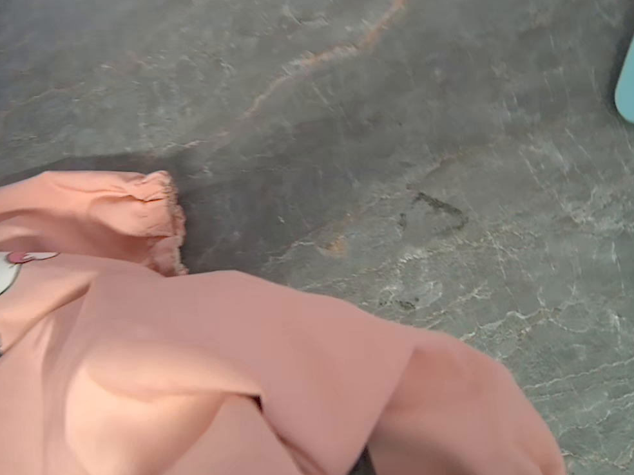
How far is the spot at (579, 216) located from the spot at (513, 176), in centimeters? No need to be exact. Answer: 5
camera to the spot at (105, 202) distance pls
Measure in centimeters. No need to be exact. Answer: 36
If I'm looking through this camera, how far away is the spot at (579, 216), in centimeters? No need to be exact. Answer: 29
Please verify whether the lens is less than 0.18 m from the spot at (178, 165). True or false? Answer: false
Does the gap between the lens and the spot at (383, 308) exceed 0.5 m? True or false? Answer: false
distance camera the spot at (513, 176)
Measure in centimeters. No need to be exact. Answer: 31
